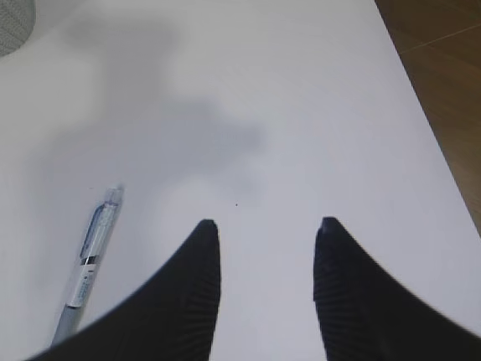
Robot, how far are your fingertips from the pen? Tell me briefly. The gap from the gripper tips to the pen is around 25 cm.
